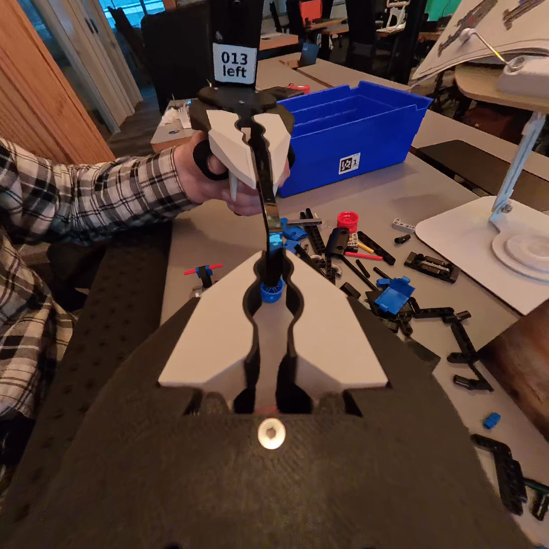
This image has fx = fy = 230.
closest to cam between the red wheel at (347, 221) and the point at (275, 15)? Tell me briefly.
Going with the red wheel at (347, 221).
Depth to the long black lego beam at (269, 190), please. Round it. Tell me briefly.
14 centimeters or so.
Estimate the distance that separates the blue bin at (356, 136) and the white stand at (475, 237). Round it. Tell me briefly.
I get 23 centimeters.
